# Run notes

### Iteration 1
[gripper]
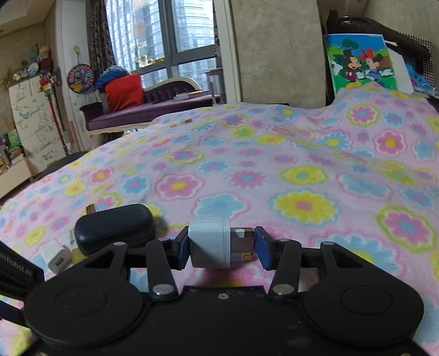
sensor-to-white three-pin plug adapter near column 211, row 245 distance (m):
0.120
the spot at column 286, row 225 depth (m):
0.172
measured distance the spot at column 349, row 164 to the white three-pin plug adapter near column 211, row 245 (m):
0.238
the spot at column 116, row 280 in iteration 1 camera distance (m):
0.055
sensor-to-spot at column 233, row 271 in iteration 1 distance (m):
0.138

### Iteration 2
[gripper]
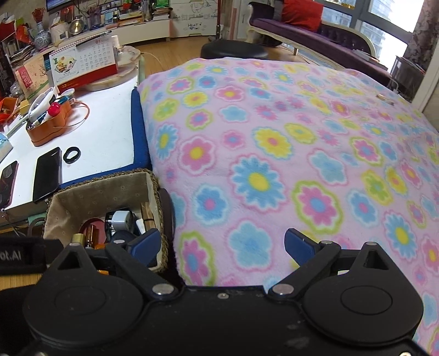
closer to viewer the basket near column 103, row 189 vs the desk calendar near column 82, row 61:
basket
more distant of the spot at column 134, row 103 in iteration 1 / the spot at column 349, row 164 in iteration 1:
spot at column 134, row 103 in iteration 1
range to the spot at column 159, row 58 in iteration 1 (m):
1.847
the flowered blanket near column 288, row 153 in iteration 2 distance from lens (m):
0.285
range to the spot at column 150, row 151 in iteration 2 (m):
0.387
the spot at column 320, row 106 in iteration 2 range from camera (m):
0.399
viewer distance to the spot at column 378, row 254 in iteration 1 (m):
0.119
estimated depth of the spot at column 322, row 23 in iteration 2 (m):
1.445
